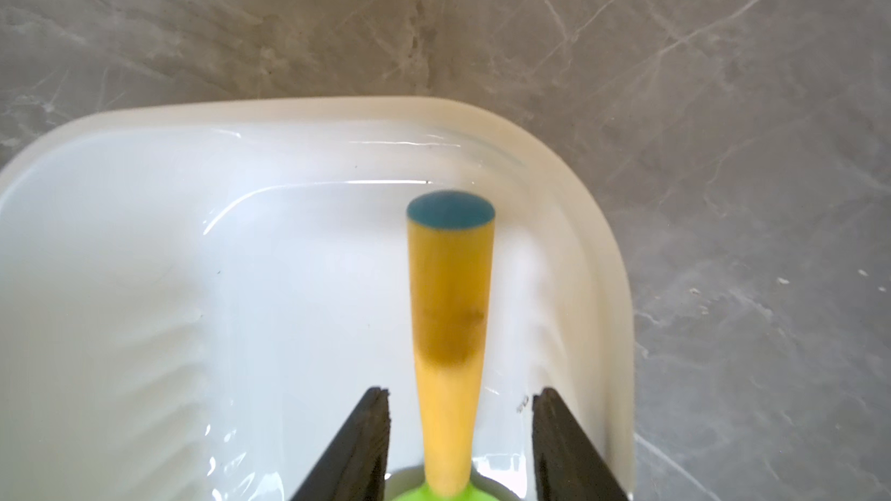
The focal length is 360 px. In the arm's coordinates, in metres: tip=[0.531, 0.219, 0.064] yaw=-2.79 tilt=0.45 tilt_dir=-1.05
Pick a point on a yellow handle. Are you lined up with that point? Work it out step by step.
Yellow handle: pixel (450, 295)
Spot straight below the gripper: (460, 370)
Gap right in the image ≈ -0.002 m
Gap up in the image ≈ 0.024 m
Image right, in the arm's axes = (cos(yaw), sin(yaw)) = (cos(-2.79), sin(-2.79)) = (-0.939, -0.344)
Image up, in the arm's axes = (-sin(yaw), cos(yaw)) = (0.344, -0.939)
Move = gap right * image right + gap up * image up = -0.002 * (-0.939, -0.344) + 0.024 * (0.344, -0.939) = (0.010, -0.022) m
Target = tip + move = (0.531, 0.219) + (0.010, -0.022) = (0.541, 0.197) m
Length of the move = sqrt(0.010^2 + (-0.022)^2) = 0.024 m
Lined up (within 0.02 m)? 0.024 >= 0.02, so no
